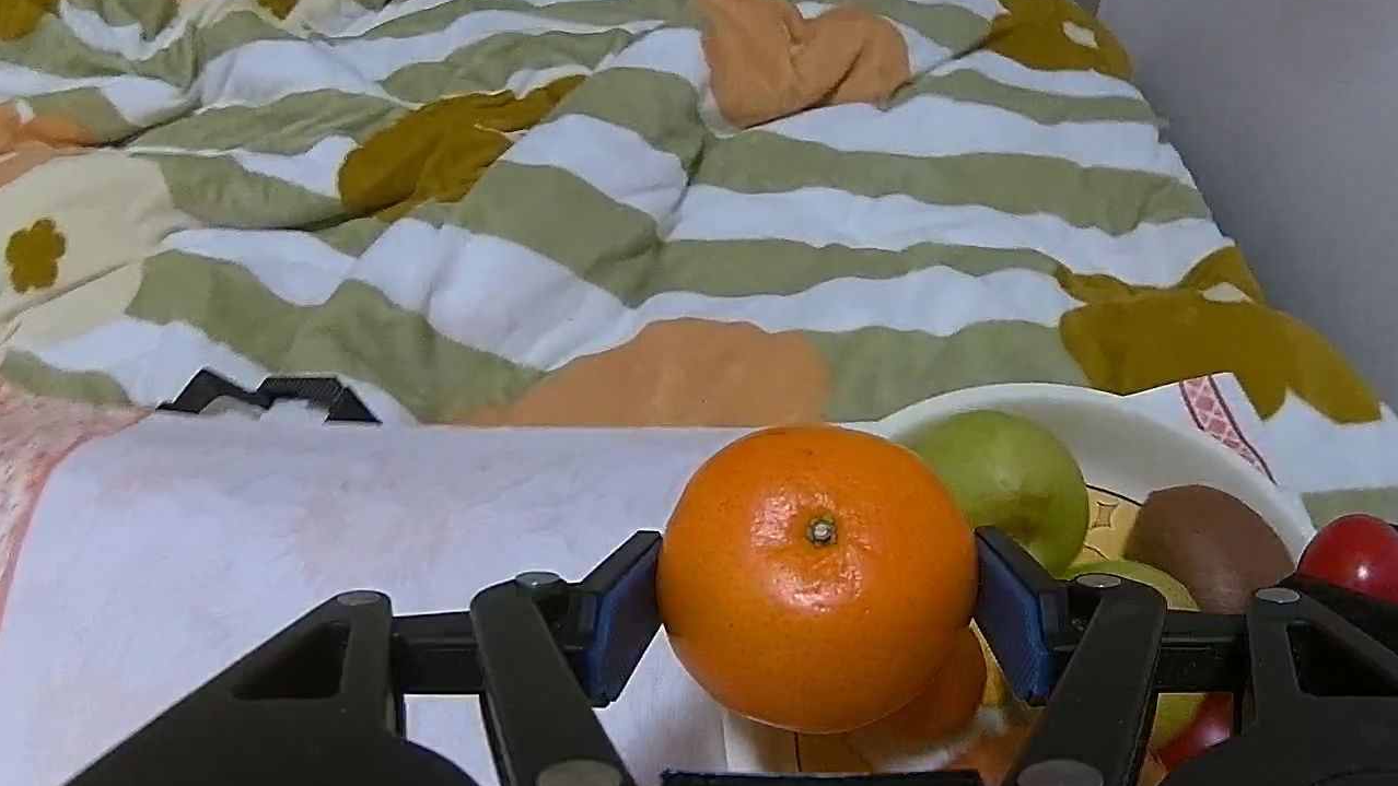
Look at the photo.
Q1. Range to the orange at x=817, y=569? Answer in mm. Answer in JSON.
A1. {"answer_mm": 124}

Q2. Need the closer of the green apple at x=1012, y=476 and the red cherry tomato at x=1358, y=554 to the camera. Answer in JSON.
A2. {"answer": "red cherry tomato"}

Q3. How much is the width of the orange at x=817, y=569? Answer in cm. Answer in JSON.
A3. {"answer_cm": 5.3}

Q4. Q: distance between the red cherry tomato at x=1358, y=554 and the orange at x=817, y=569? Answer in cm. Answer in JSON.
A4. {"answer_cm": 12.1}

